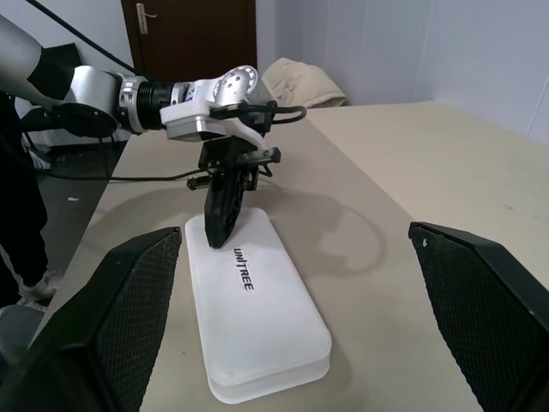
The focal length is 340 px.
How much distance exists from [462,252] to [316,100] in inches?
43.74

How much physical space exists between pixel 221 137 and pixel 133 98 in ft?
0.390

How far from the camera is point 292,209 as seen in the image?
0.398 meters

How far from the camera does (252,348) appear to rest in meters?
0.214

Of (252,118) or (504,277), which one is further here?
(252,118)

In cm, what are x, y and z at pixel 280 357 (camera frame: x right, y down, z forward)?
(0.7, 9.3, 20.7)

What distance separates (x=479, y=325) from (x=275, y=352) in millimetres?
161

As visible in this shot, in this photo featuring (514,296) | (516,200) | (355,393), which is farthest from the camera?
(516,200)

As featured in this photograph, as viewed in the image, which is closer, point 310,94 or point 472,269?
point 472,269

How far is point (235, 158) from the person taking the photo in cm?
30.6

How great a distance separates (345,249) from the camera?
0.334 meters

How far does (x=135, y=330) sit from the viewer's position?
69 mm

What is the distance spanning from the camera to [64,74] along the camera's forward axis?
32.8 centimetres

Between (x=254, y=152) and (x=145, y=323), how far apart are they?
249 mm

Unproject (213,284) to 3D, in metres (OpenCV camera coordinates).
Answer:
(-0.043, 0.061, 0.263)

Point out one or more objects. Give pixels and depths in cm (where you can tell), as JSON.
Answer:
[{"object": "dark door", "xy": [193, 35]}, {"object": "case", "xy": [267, 318], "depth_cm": 23.4}]

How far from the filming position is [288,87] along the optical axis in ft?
3.810

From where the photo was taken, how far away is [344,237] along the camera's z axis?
35.1 cm
